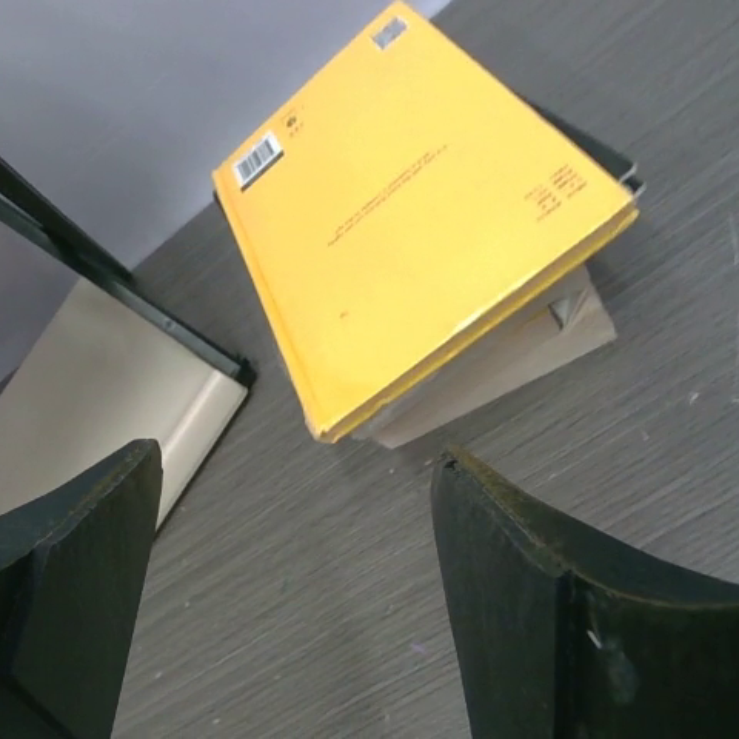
1. Distance of the yellow book at 416,203 from the gripper fingertips?
(1) 0.178m
(2) 0.122m
1
